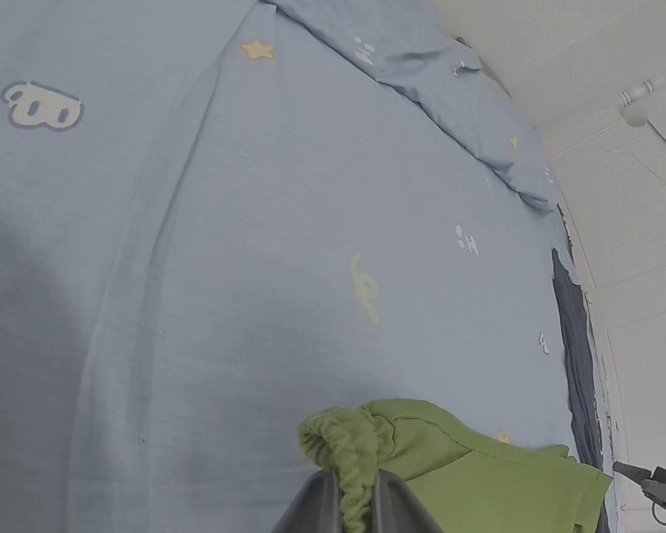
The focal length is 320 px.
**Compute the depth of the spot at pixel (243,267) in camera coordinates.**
0.18 m

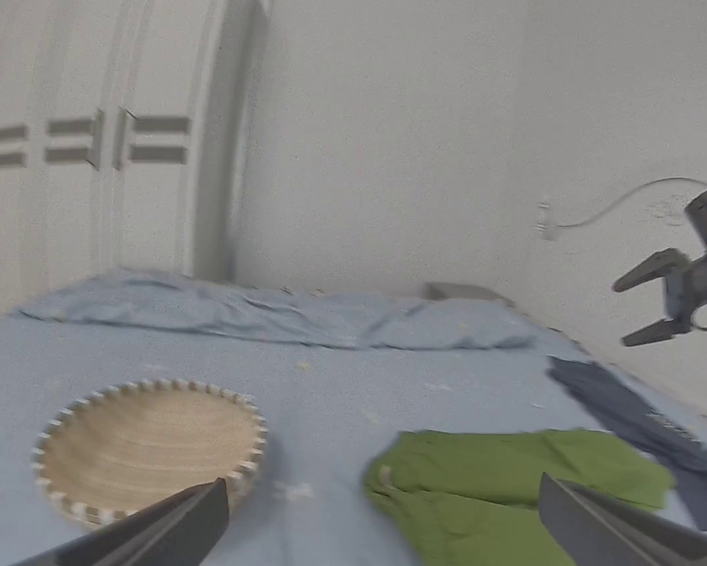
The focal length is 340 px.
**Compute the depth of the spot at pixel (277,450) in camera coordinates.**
0.46 m

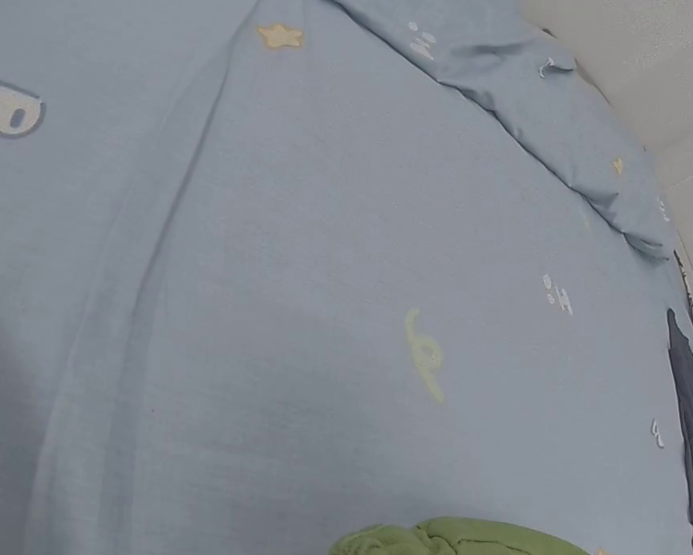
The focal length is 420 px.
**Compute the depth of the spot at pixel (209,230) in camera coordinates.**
0.18 m

